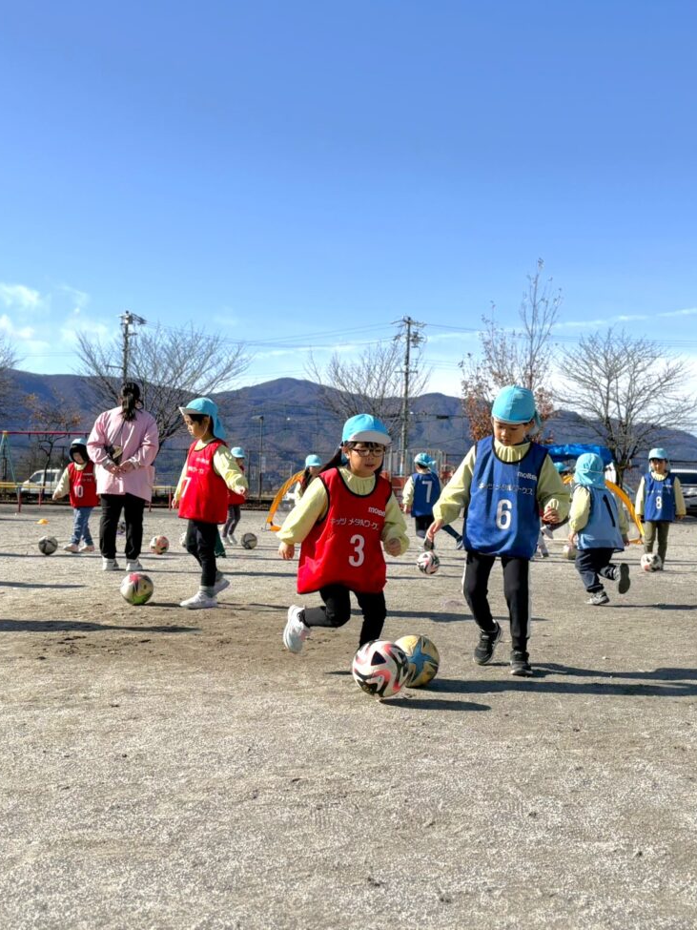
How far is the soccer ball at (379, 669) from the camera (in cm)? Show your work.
Edges: (379, 639), (379, 700)
True size ~ 31.0 cm
Apparent size = 700 - 639 = 61 px
Focal length ~ 990 px
Depth = focal length * true size / apparent size = 990 * 31.0 / 61 = 503.1 cm
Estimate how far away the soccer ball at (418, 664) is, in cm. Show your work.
Edges: (413, 634), (425, 686)
True size ~ 28.7 cm
Apparent size = sqrt((425 - 413)**2 + (686 - 634)**2) = 53 px
Depth = focal length * true size / apparent size = 990 * 28.7 / 53 = 536.1 cm
